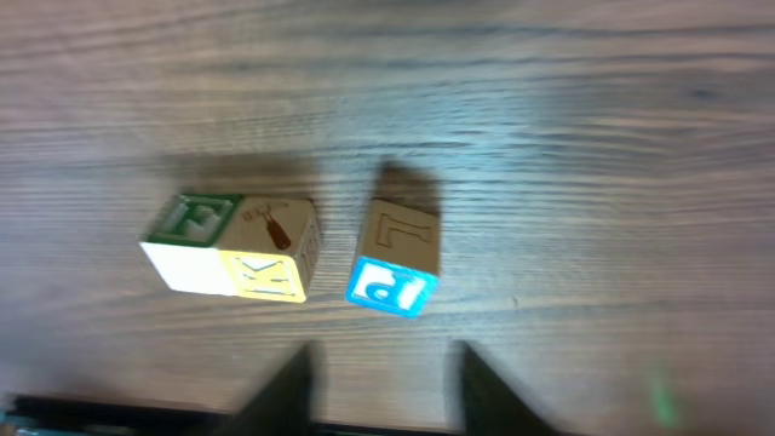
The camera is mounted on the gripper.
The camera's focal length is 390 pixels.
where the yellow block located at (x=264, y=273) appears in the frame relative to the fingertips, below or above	Above.
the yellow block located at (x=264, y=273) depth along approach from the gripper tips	5 cm.
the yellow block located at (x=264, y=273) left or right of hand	Left.
